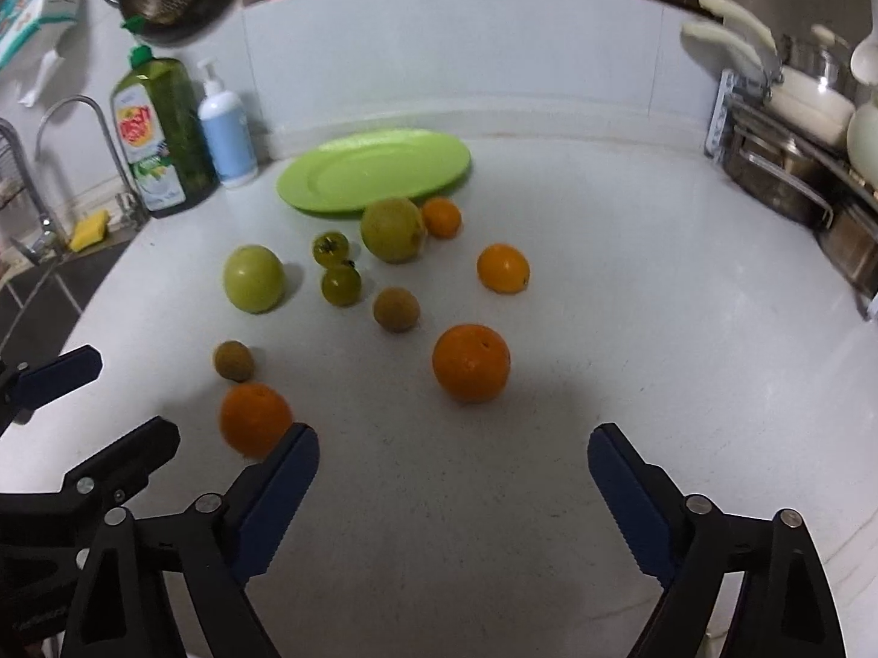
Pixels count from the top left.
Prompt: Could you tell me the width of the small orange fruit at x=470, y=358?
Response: Around 4.0 cm

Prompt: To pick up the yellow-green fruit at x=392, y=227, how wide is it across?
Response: Around 4.8 cm

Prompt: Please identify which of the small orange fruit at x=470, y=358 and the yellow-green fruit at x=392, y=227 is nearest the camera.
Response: The small orange fruit

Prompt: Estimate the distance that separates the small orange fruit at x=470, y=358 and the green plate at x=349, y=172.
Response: Around 32.4 cm

